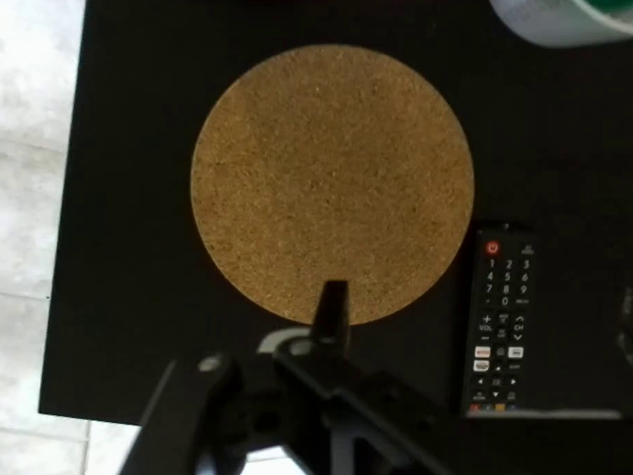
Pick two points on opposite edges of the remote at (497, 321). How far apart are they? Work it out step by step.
Actual size ≈ 4.0 cm
Edge pixels: (469, 318), (526, 324)
Size in pixels = √((526 - 469)² + (324 - 318)²) = 57 px
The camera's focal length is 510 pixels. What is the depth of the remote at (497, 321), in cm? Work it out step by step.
Depth = focal length × actual size / size in pixels = 510 × 4.0 / 57 = 35.8 cm
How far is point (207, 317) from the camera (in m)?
0.339
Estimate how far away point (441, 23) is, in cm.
32.1
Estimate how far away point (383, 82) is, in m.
0.320
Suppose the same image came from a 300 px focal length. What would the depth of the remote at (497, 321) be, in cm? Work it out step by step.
Depth = focal length × actual size / size in pixels = 300 × 4.0 / 57 = 21.1 cm
